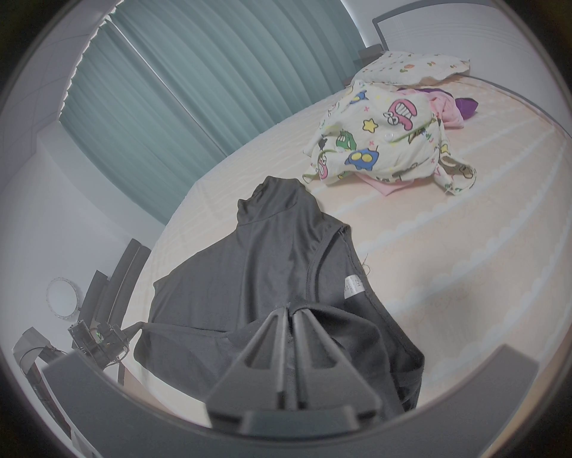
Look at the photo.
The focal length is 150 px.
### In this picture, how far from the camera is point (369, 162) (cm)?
18.0 centimeters

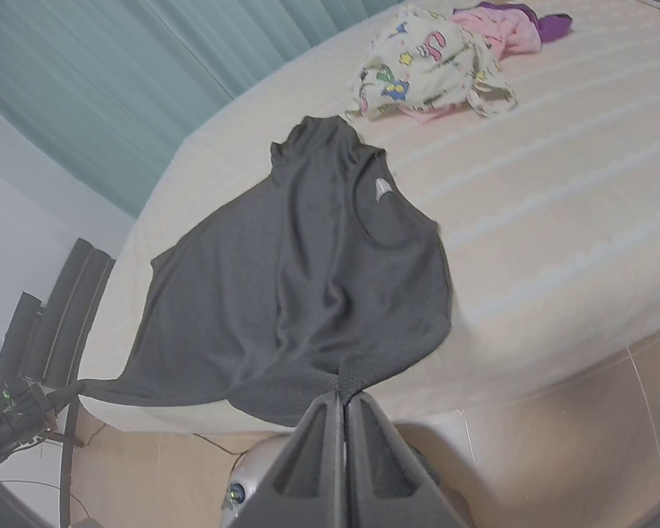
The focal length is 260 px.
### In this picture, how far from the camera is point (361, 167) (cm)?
37.1 centimeters

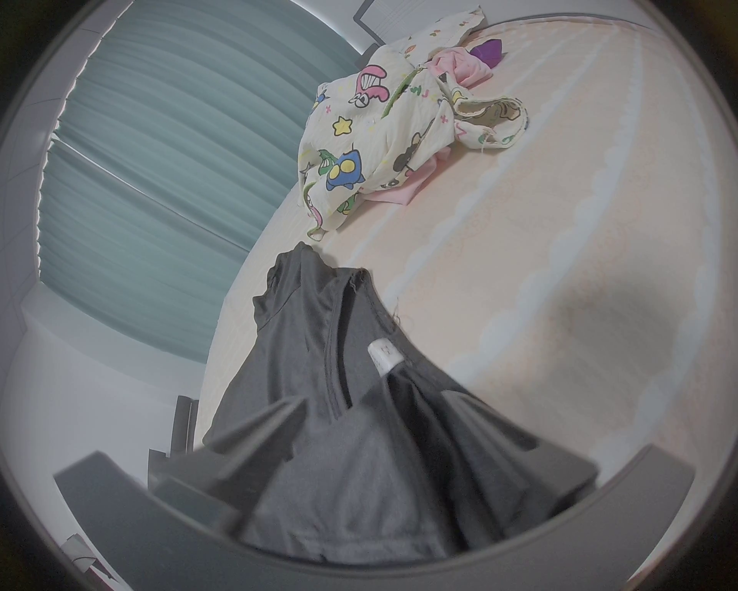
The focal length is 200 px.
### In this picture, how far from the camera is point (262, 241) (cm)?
85.3 centimeters

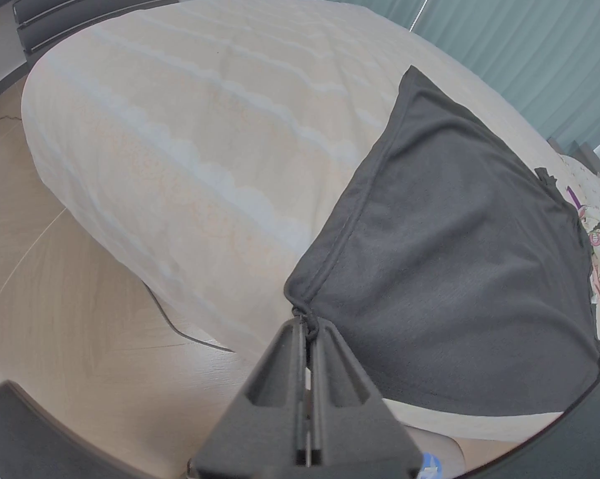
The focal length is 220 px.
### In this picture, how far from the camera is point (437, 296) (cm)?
12.2 centimeters

